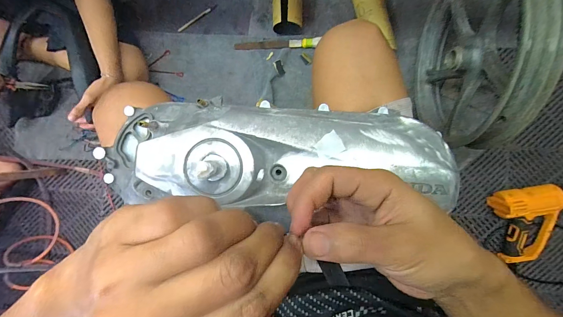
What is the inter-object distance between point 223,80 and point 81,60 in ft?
1.110

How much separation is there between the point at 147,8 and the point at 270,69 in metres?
0.414

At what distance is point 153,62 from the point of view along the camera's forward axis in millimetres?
802

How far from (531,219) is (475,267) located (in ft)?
2.512

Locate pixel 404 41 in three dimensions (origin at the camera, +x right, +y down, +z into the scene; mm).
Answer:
(356, -338, 757)

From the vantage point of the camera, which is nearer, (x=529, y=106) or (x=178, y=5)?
(x=529, y=106)

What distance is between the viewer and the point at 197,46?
2.626 ft

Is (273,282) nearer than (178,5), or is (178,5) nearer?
(273,282)

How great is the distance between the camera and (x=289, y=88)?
77.7cm

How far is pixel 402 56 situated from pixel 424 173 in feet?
2.111

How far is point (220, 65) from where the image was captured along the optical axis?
2.603ft

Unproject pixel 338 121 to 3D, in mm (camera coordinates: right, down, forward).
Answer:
(60, -39, 276)

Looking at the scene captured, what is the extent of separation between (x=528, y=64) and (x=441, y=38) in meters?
0.336

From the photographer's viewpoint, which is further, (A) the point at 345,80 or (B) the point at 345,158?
(A) the point at 345,80

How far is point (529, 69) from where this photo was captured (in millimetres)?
397

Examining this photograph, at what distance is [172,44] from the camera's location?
0.803 m

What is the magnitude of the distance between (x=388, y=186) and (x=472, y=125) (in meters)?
0.518

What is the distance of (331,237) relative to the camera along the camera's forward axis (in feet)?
0.509

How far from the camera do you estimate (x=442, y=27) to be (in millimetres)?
659

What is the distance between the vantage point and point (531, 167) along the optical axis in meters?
0.722

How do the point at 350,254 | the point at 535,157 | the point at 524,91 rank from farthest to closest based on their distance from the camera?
the point at 535,157
the point at 524,91
the point at 350,254

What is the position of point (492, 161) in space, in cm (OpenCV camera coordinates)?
(60.1, 0.7, 74.2)

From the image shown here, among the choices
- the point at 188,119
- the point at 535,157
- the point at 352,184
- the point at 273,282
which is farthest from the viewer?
the point at 535,157
